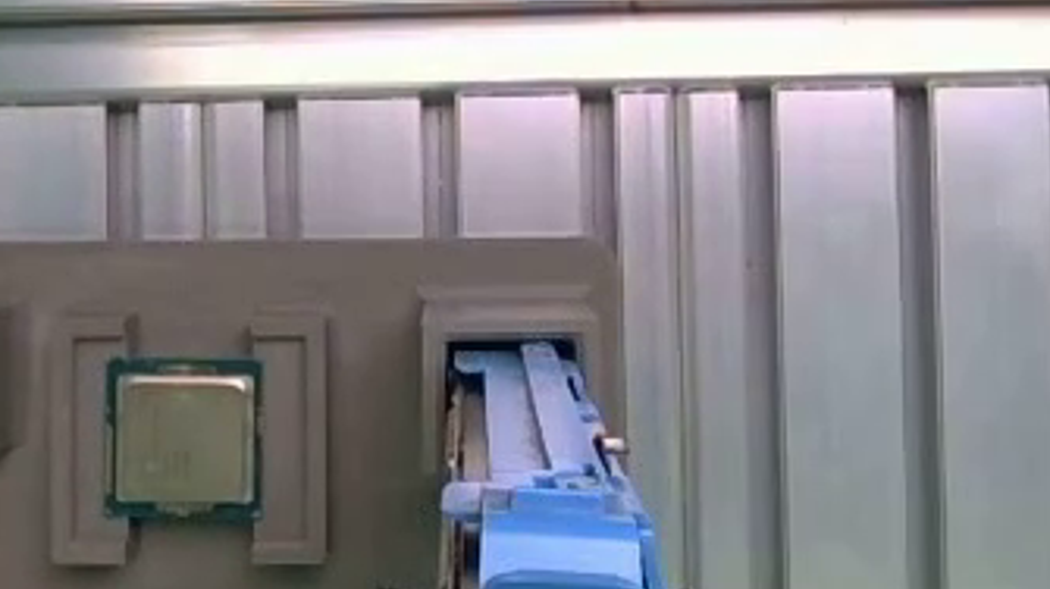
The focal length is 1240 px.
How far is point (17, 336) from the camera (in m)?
0.297
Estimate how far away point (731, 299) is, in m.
0.311
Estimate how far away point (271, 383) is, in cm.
29.2
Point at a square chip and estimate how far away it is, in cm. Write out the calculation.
Location: (186, 415)
Edges: (183, 361), (183, 515)
Size in the image = 515 - 361 = 154 px
Physical size: about 3.6 cm
Depth = focal length * physical size / size in the image = 1240 * 3.6 / 154 = 29.0 cm
